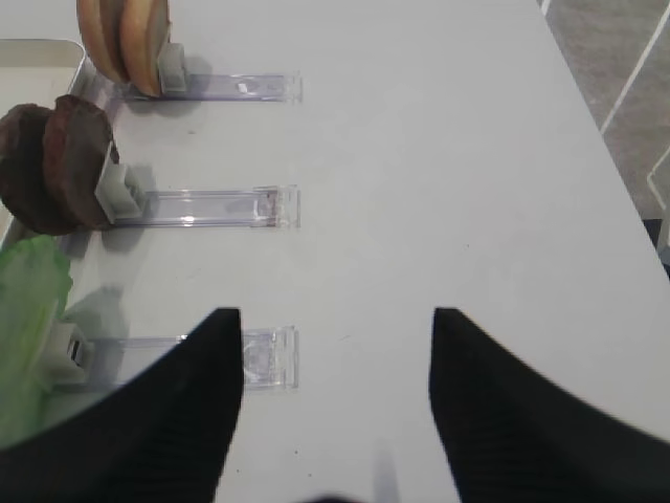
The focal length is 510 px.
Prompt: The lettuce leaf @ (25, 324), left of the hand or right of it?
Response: It's left for the lettuce leaf @ (25, 324).

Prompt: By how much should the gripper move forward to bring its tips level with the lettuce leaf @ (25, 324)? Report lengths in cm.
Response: Still 13.1 centimetres.

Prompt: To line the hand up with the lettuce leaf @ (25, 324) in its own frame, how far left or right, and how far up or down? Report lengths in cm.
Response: You'd move 16.3 centimetres to the left and 7.5 centimetres down.

